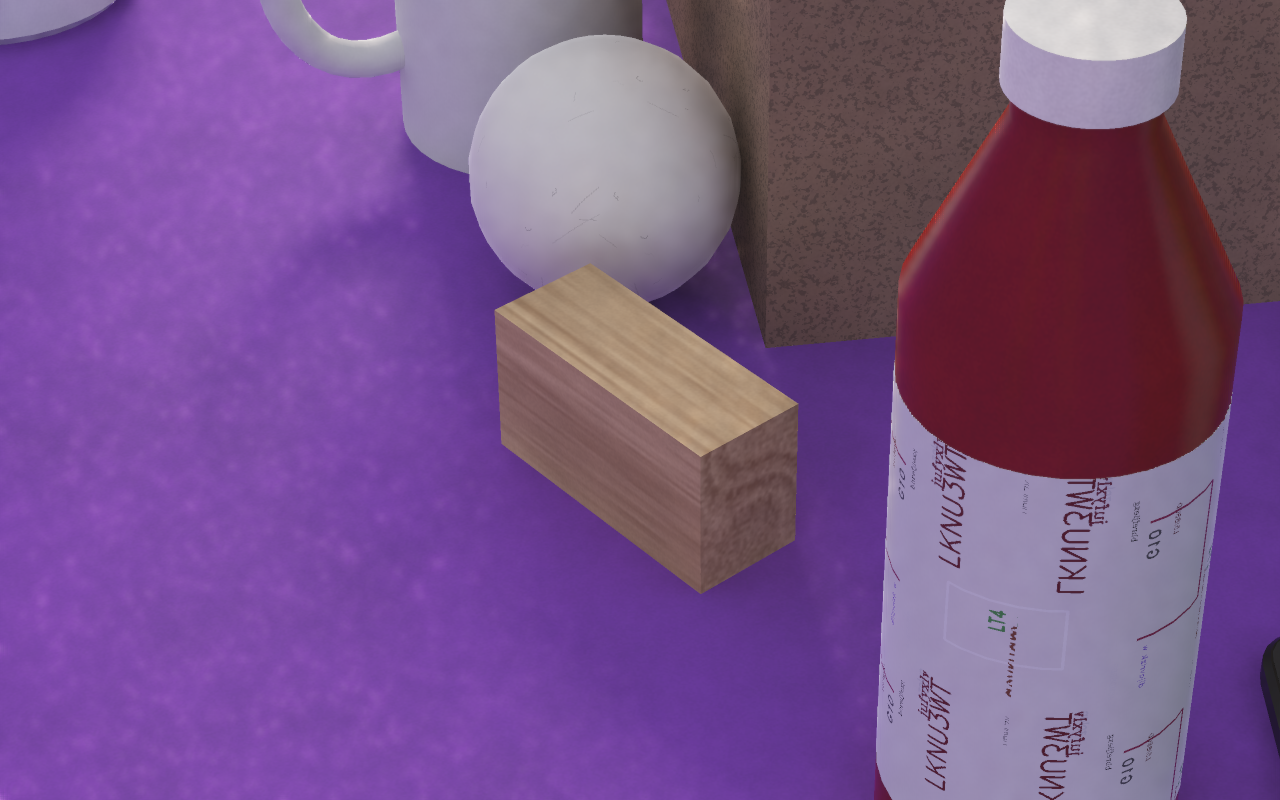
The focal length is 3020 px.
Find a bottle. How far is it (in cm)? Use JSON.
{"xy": [1057, 433], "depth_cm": 51.3}
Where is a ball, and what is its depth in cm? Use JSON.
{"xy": [605, 166], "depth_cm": 70.4}
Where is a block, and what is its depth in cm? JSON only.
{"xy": [648, 426], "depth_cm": 65.2}
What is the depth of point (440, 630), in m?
0.655
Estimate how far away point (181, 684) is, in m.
0.643
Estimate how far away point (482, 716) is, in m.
0.634
